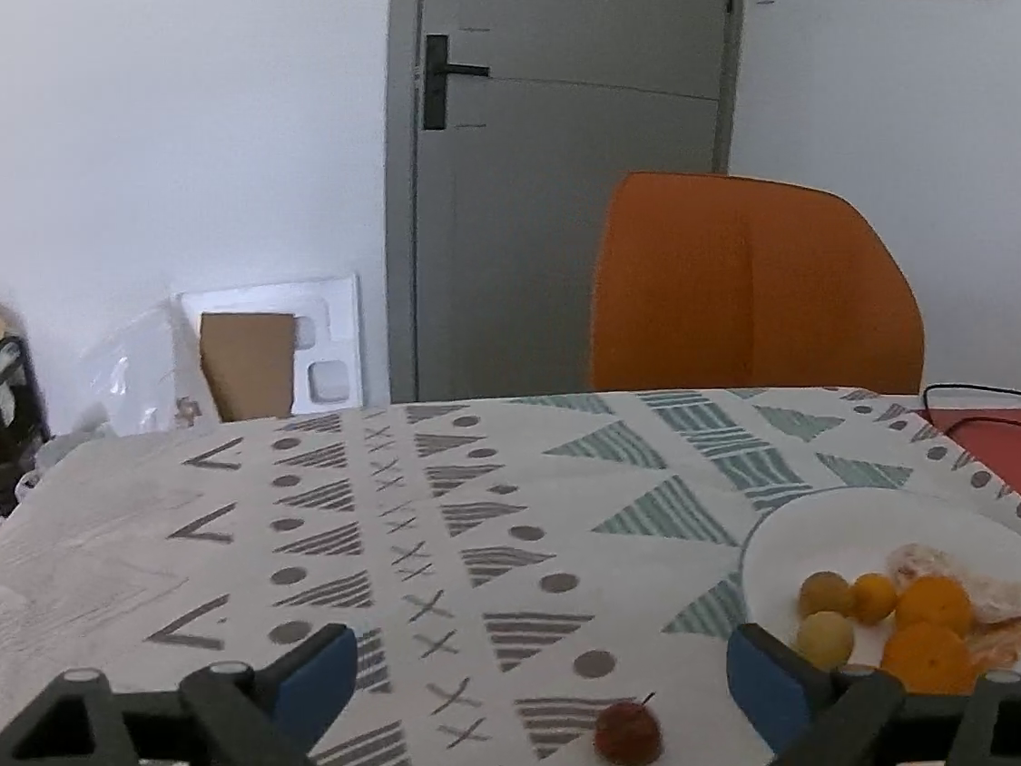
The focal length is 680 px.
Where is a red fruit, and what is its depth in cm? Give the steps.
Location: (624, 738)
Edge pixels: (593, 734), (660, 734)
Size in pixels = 660 - 593 = 67 px
True size ≈ 2.5 cm
Depth = focal length × true size / size in pixels = 680 × 2.5 / 67 = 25.4 cm
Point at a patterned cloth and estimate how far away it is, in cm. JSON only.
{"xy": [534, 562], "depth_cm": 33.7}
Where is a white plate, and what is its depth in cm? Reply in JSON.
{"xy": [847, 533], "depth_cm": 33.6}
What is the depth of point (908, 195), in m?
1.063
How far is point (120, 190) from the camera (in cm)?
129.0
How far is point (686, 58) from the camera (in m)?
1.479
